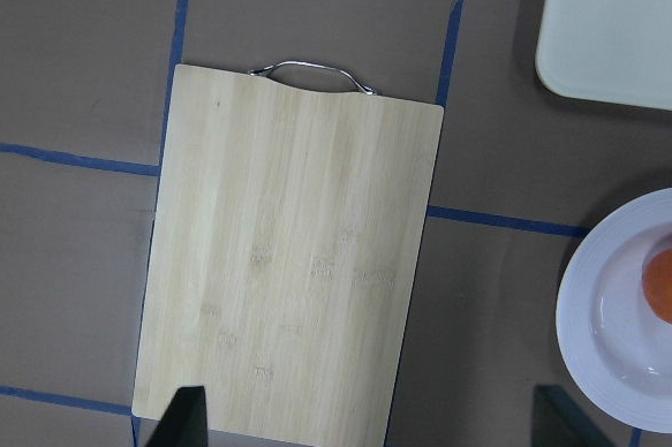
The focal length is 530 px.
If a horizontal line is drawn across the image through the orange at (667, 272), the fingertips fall below it.
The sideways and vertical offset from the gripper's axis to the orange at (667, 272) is 272 mm right and 28 mm down.
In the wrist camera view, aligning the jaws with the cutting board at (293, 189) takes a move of 43 mm left and 37 mm up.
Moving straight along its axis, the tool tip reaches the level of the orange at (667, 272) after 285 mm.
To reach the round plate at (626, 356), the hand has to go right.
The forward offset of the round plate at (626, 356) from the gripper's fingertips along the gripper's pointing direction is 322 mm.
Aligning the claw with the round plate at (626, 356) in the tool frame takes 264 mm right and 116 mm down.
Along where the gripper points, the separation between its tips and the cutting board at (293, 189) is 332 mm.
